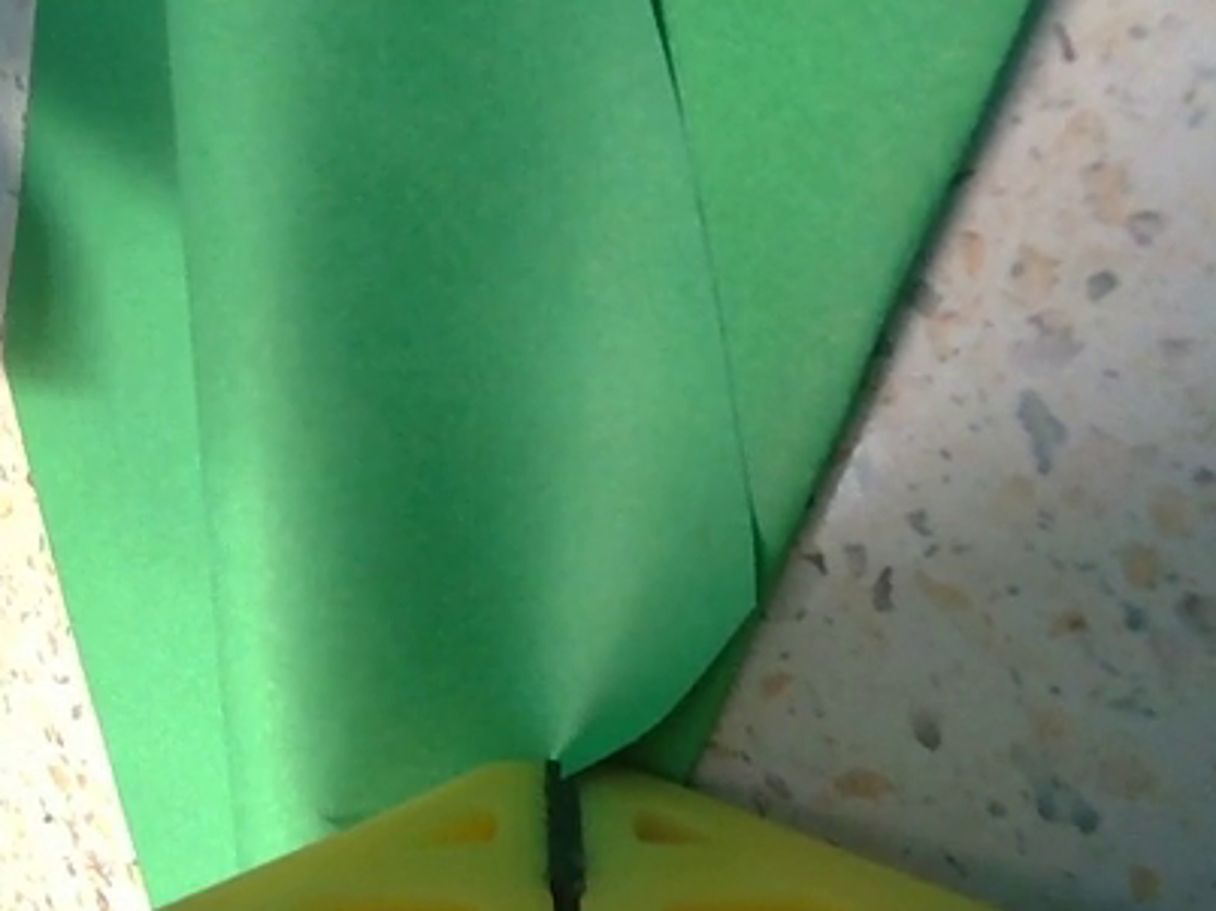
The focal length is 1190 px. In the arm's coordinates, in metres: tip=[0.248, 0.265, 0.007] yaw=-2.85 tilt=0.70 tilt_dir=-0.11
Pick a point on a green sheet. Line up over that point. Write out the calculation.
Green sheet: pixel (524, 31)
Going straight down, the gripper lands at: (585, 813)
Offset right in the image ≈ 0.001 m
Offset up in the image ≈ 0.059 m
Image right, in the arm's axes = (cos(yaw), sin(yaw)) = (cos(-2.85), sin(-2.85)) = (-0.958, -0.287)
Image up, in the arm's axes = (-sin(yaw), cos(yaw)) = (0.287, -0.958)
Move = offset right × image right + offset up × image up = 0.001 × (-0.958, -0.287) + 0.059 × (0.287, -0.958) = (0.016, -0.057) m
Target = tip + move = (0.248, 0.265) + (0.016, -0.057) = (0.264, 0.208) m
Distance to move = √(0.016² + (-0.057)²) = 0.059 m
Lined up to begin with (within 0.02 m)? 0.059 ≥ 0.02, so no
